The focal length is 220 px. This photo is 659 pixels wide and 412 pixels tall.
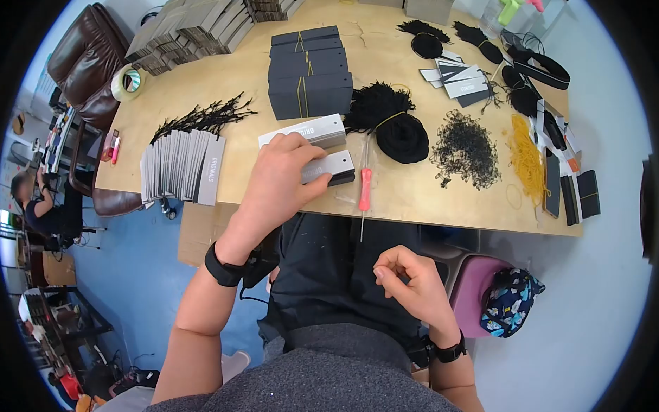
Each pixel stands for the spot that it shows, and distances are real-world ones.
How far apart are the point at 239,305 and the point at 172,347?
891 mm

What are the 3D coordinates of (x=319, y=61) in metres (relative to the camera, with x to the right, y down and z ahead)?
(-0.016, -0.229, 0.288)

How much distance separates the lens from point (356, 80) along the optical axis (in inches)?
14.40

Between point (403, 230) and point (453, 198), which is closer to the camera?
point (453, 198)

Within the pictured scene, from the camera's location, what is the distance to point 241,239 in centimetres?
22.0

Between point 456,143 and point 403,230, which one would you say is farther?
point 403,230

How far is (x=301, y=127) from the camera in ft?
0.98

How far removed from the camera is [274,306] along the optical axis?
0.43m

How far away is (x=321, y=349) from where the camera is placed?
30.9cm

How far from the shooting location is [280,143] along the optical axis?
0.810 ft

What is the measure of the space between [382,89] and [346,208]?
0.22 m

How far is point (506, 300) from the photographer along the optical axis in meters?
0.43

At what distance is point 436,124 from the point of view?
342 mm

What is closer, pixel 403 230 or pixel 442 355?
pixel 442 355

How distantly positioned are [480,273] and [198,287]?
744 millimetres

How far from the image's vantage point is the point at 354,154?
0.33m

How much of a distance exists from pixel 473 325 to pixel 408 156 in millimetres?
671

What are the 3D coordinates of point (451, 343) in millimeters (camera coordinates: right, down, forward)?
(180, 201, 233)

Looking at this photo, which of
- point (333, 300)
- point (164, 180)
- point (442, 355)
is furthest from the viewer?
point (333, 300)

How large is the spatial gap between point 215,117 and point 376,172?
319mm

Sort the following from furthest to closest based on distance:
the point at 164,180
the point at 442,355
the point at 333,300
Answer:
the point at 333,300 → the point at 164,180 → the point at 442,355

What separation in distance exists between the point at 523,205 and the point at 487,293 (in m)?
0.36

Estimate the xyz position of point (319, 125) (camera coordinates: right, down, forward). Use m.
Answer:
(-0.014, -0.117, 0.299)
